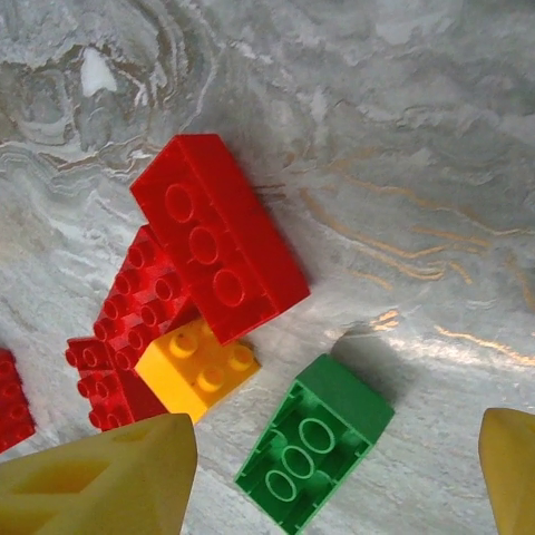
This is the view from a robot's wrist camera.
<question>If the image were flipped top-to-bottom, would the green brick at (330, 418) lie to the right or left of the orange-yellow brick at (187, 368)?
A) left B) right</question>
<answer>B) right</answer>
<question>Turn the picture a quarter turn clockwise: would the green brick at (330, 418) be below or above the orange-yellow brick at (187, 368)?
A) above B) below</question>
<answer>B) below</answer>
